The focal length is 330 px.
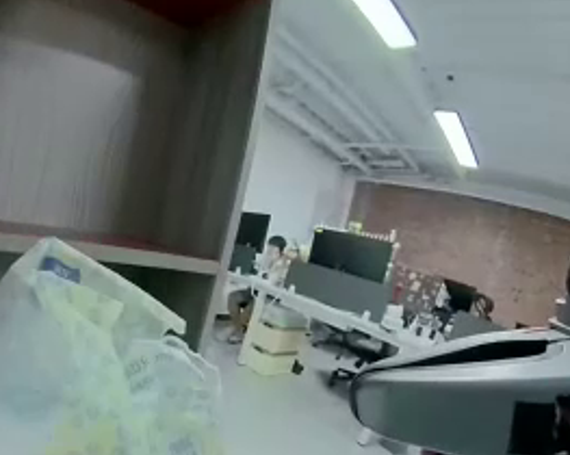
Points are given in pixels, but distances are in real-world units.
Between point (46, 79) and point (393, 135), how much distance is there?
432.0 centimetres

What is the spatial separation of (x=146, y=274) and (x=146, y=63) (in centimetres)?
23.6

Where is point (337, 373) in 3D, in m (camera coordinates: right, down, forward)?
(0.561, 1.332, 3.084)

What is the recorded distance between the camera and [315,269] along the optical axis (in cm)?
246.7

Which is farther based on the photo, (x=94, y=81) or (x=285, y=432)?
(x=285, y=432)

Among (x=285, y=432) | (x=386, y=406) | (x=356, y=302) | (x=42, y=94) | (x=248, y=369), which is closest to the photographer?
(x=386, y=406)

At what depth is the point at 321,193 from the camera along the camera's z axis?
4875mm

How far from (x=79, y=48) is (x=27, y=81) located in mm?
64

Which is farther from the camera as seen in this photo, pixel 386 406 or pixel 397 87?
pixel 397 87

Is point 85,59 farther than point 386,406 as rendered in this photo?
Yes

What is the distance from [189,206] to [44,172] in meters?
0.147

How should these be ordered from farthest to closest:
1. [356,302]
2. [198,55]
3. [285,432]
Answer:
[356,302] → [285,432] → [198,55]

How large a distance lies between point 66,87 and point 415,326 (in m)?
2.200

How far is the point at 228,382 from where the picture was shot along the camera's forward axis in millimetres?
2232

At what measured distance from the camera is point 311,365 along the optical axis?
3.245 metres

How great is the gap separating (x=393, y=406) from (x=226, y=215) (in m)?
0.209

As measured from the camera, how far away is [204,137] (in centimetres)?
32.9

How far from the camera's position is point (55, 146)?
0.878ft

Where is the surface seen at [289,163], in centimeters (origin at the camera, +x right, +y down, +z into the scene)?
(6.6, -77.4, 429.8)

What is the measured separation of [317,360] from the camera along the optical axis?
3491mm

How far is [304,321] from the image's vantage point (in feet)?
9.464

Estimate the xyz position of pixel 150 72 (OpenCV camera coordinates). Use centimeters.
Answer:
(-13.2, -17.8, 34.5)

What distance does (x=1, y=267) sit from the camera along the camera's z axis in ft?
0.749
